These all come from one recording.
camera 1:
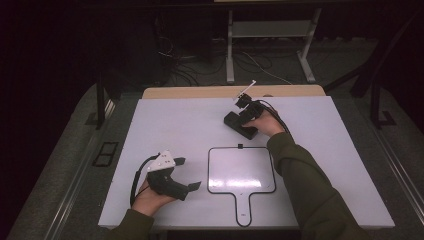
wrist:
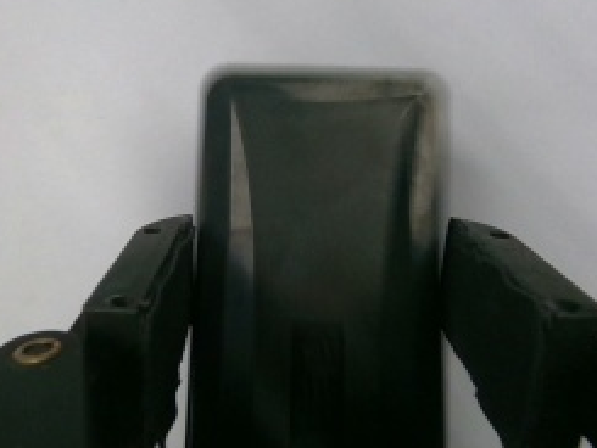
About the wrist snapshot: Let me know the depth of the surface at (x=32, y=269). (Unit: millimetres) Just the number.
134
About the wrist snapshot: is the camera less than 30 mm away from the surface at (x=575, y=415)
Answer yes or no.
no
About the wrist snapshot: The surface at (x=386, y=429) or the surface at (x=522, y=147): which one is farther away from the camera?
surface at (x=522, y=147)
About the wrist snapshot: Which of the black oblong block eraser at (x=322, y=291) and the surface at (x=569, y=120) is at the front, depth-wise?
black oblong block eraser at (x=322, y=291)
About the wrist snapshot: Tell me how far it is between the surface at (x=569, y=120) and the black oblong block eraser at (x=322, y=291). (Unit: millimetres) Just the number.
105
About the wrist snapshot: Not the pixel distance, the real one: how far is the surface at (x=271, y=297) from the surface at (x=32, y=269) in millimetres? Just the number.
85
